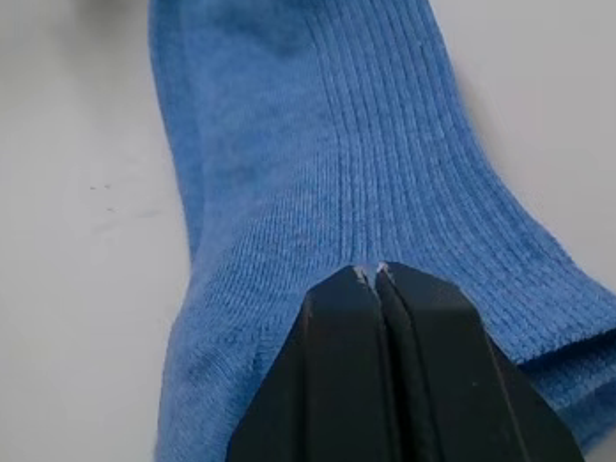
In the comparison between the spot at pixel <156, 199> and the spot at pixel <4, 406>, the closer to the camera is the spot at pixel <4, 406>.
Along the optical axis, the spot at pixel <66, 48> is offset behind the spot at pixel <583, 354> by 13.6 centimeters.
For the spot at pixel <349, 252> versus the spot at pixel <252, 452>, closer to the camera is the spot at pixel <252, 452>.
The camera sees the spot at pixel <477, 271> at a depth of 13.9 centimeters.
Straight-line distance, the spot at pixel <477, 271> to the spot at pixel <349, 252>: 2.7 centimeters.
